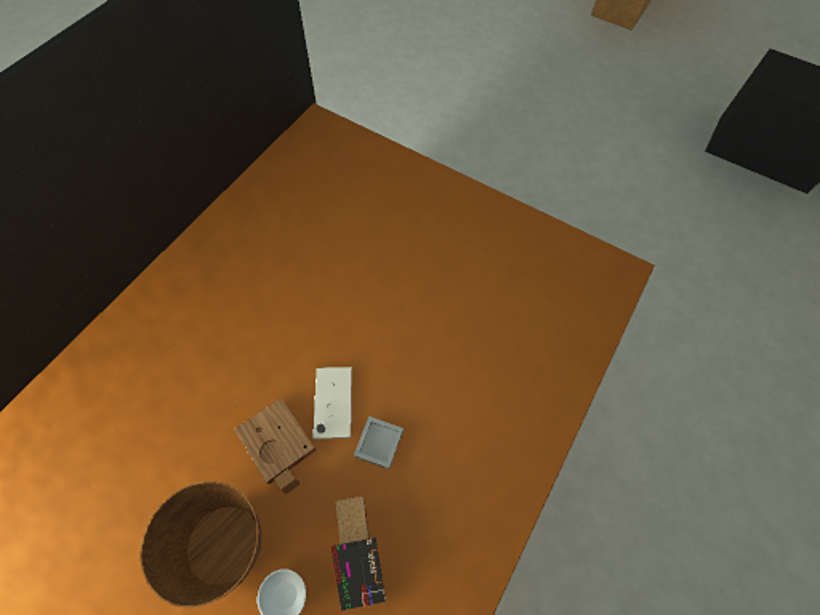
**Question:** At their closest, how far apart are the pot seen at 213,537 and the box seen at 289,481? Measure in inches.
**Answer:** 2 in

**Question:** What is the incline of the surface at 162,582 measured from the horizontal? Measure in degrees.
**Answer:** 81°

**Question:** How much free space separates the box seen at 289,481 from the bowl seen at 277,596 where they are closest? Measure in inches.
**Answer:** 5 in

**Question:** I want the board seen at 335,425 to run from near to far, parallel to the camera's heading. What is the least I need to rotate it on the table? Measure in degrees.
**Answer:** 5°

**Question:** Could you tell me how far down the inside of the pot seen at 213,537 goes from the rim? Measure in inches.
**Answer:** 5 in

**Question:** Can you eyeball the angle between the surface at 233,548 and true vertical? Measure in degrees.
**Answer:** 90°

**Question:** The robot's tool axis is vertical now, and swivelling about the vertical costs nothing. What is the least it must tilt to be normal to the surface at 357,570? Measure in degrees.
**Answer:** 36°

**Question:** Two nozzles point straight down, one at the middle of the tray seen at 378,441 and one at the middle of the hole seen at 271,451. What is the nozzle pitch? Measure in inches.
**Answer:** 9 in

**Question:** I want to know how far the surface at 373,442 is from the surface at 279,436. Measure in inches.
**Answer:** 8 in

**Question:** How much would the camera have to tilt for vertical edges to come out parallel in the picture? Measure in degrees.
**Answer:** 63°

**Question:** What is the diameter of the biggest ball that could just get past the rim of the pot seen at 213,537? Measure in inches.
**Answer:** 8 in

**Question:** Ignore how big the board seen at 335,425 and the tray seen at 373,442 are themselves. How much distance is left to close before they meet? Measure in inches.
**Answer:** 1 in

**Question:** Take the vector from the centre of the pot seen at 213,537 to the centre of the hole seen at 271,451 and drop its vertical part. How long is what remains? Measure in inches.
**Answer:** 8 in

